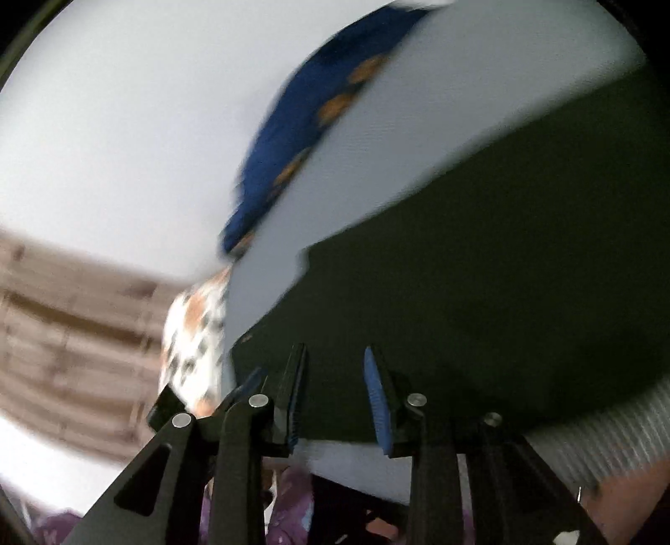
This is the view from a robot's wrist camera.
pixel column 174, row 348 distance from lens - 907 mm.
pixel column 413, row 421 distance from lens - 76 mm.
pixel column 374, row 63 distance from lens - 282 mm.
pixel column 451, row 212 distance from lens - 173 mm.
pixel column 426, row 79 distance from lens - 216 mm.
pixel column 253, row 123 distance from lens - 490 mm.
